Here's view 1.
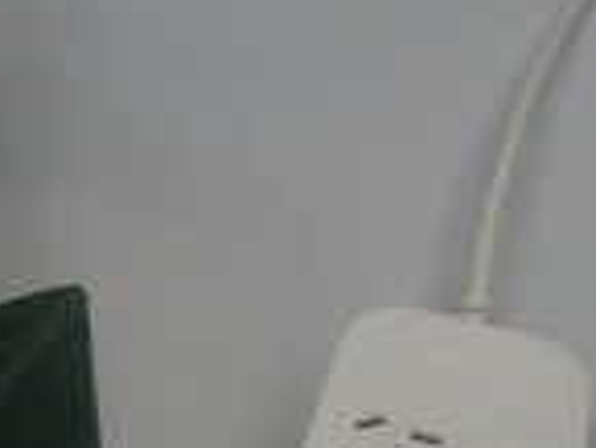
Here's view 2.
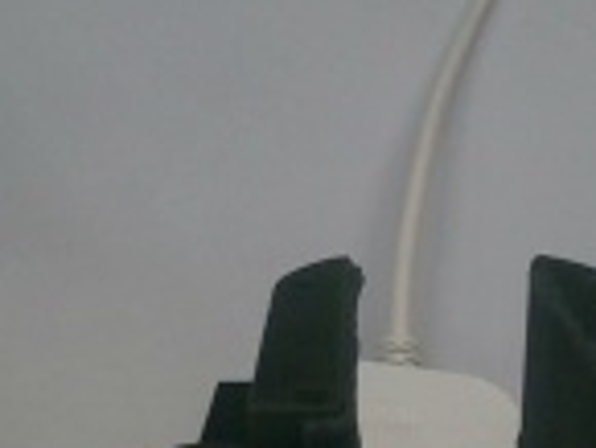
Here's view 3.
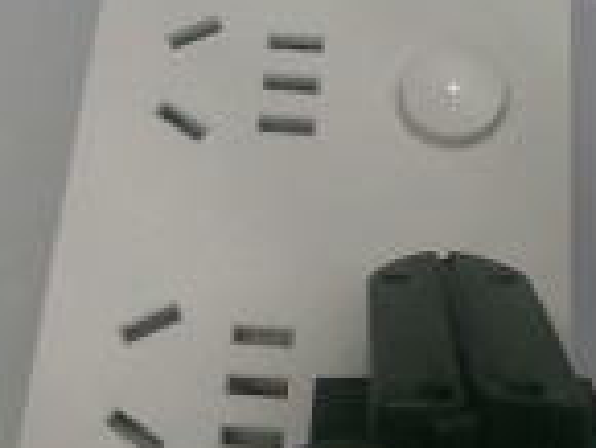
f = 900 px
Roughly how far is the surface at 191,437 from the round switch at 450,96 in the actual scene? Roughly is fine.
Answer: 6 centimetres
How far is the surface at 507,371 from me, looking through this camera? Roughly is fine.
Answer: 7 centimetres
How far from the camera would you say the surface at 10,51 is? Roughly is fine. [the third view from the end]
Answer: 38 centimetres
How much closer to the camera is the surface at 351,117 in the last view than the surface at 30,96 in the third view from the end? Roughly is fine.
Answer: 24 centimetres
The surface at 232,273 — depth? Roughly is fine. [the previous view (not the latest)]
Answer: 30 centimetres
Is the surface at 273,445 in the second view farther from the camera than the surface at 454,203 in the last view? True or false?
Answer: false
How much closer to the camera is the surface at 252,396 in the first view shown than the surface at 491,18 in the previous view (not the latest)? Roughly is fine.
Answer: 14 centimetres
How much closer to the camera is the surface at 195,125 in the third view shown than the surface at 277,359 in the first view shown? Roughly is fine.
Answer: 15 centimetres
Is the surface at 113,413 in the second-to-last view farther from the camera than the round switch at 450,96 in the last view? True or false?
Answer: true
